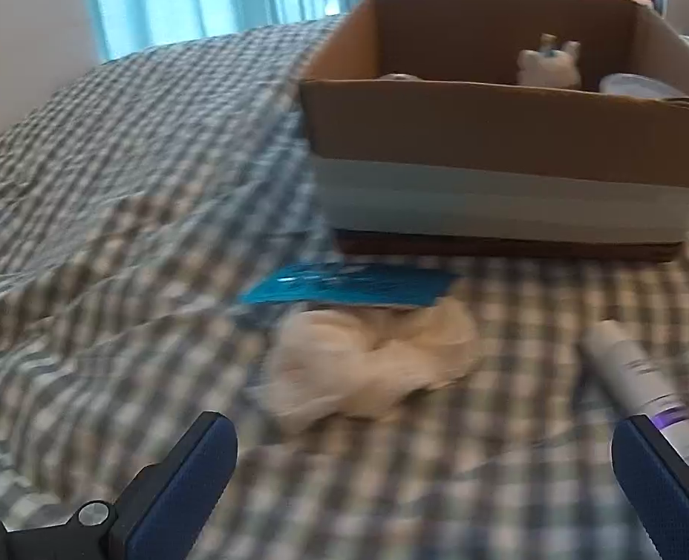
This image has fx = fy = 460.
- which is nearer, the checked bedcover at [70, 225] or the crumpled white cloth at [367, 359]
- The crumpled white cloth, I think.
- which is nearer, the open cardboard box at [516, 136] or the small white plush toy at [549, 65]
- The open cardboard box, I think.
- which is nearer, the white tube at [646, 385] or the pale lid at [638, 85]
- The white tube, I think.
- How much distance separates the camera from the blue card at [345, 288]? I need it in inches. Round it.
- Somewhere near 8 inches.
